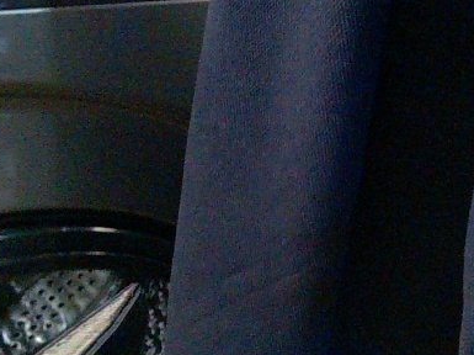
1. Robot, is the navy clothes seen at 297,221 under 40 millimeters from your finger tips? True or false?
true
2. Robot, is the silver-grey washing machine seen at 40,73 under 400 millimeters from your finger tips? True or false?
true
